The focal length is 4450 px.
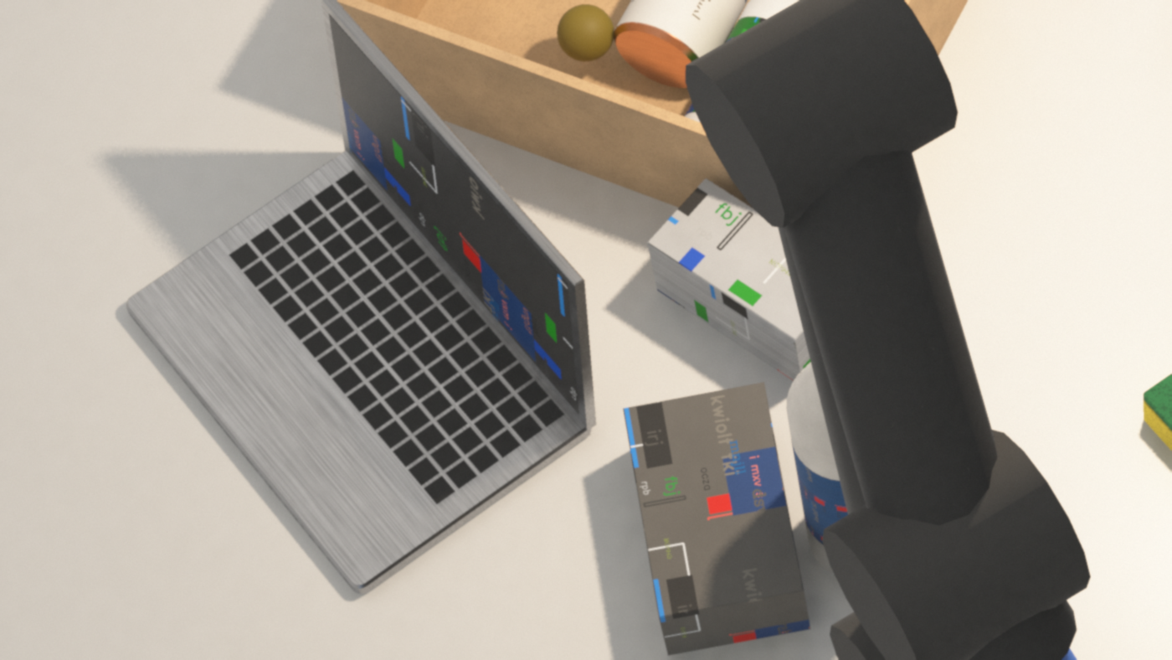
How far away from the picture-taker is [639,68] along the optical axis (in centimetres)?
324.9

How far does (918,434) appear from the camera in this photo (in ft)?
7.671

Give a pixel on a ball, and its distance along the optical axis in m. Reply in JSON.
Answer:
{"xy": [585, 33], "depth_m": 3.217}

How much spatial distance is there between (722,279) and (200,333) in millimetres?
386

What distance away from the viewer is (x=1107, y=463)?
10.062 ft

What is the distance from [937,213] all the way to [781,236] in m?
0.776

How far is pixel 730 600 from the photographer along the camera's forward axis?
2.982 meters

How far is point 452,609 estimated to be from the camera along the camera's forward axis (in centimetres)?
307.2

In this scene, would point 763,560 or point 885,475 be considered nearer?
point 885,475

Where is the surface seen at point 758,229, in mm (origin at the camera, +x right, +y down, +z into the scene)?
(120, -70, 3112)

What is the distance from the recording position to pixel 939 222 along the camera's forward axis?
3.177 metres

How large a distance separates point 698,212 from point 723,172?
33mm

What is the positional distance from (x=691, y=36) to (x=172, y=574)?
0.535 meters

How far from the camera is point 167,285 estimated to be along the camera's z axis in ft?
10.546

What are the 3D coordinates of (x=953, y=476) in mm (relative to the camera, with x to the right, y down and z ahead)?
(193, 77, 2345)

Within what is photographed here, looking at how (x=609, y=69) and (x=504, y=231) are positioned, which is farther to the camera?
(x=609, y=69)

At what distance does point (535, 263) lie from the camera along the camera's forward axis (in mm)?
3007

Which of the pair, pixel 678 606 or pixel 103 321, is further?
pixel 103 321
